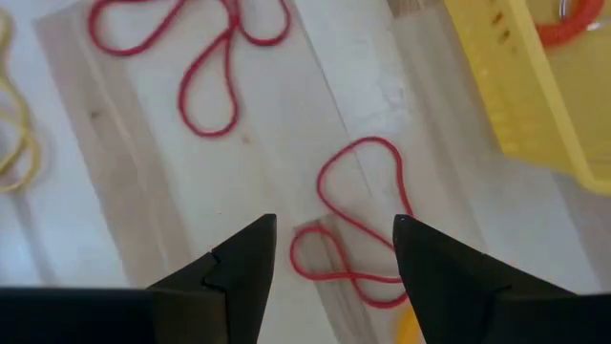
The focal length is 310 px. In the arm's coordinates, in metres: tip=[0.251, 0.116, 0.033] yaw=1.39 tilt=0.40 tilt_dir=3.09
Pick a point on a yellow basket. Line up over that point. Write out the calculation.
Yellow basket: pixel (546, 95)
Where the gripper would land: (331, 212)
Offset right in the image ≈ 0.068 m
Offset up in the image ≈ 0.044 m
Image right, in the arm's axes = (cos(yaw), sin(yaw)) = (cos(1.39), sin(1.39)) = (0.180, 0.984)
Image up, in the arm's axes = (-sin(yaw), cos(yaw)) = (-0.984, 0.180)
Move = offset right × image right + offset up × image up = 0.068 × (0.180, 0.984) + 0.044 × (-0.984, 0.180) = (-0.031, 0.075) m
New position = tip + move = (0.251, 0.116) + (-0.031, 0.075) = (0.220, 0.191) m
Length of the move = √((-0.031)² + 0.075²) = 0.081 m
Lined up to begin with (within 0.02 m)? 0.081 ≥ 0.02, so no
